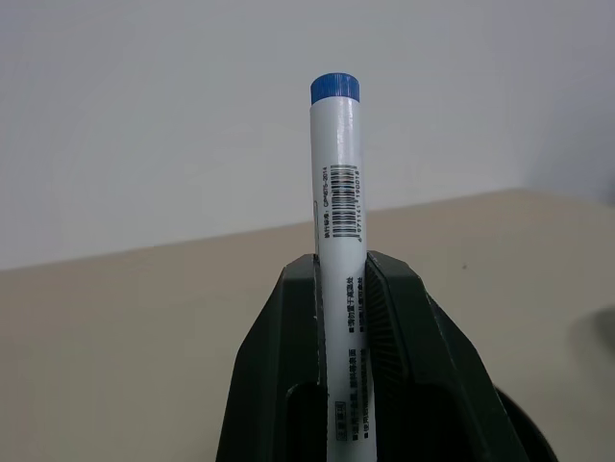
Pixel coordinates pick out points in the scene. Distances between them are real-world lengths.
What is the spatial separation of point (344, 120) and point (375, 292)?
45mm

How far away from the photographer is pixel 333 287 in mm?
87

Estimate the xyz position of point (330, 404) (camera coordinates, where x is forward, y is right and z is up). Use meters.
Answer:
(0.081, 0.005, -0.037)

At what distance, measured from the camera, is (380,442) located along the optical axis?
0.233 ft

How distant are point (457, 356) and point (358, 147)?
0.187ft

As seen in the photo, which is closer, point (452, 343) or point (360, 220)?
point (452, 343)

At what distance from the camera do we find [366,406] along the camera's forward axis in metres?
0.082

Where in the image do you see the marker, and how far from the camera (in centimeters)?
(338, 220), 9.1 centimeters

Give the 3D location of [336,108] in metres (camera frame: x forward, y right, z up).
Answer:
(0.096, 0.007, 0.032)

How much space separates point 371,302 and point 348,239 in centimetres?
1.7

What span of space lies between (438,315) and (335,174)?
0.043 metres

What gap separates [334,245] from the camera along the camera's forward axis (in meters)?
0.090

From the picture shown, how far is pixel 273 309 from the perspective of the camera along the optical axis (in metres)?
0.070

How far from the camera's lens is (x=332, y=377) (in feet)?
0.270

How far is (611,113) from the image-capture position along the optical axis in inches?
32.69

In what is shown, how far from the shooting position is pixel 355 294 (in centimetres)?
8.7
